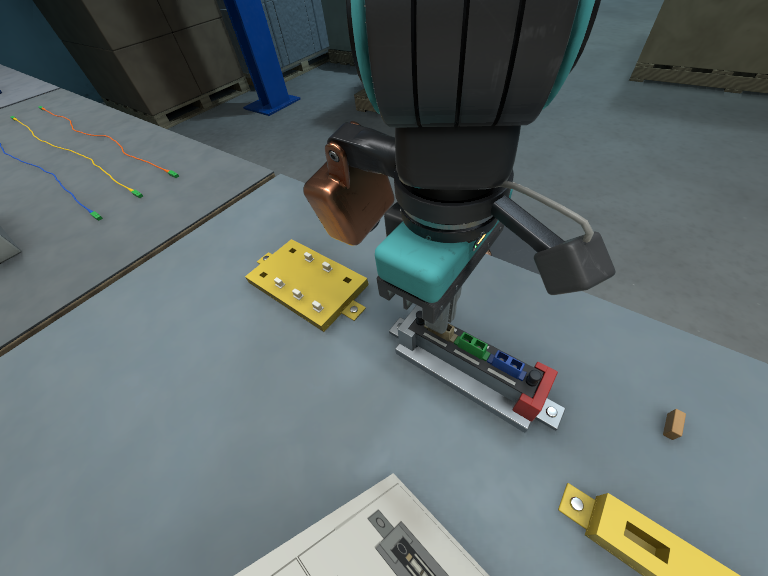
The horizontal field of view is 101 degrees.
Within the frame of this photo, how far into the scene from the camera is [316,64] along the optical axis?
3610 millimetres

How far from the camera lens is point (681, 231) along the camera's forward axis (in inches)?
59.90

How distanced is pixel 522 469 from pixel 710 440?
16.9cm

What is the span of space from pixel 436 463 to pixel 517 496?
0.231 feet

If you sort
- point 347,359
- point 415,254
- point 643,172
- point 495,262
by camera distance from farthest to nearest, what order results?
point 643,172, point 495,262, point 347,359, point 415,254

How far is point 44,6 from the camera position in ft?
8.522

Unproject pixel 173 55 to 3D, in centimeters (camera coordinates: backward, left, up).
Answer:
(-270.0, 178.2, 196.8)

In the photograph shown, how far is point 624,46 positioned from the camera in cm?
313.9

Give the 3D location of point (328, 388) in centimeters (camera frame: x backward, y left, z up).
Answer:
(-34.7, 6.0, -10.9)

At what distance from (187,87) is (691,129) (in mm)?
3935

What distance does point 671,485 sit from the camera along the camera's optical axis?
0.871ft

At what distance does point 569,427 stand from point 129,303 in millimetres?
569

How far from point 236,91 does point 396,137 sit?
156.69 inches

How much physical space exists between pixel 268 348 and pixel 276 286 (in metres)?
0.087

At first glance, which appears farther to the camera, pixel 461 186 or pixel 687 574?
pixel 687 574

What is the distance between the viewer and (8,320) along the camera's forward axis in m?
0.454

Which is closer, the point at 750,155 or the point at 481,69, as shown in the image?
the point at 481,69

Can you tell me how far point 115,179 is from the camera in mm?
691

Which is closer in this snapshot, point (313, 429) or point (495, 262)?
point (313, 429)

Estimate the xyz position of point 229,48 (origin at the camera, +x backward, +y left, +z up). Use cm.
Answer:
(-301.3, 146.0, 226.3)

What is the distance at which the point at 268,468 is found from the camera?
30.2 centimetres

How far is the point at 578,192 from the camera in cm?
177.7

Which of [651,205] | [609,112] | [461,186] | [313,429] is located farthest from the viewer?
[609,112]
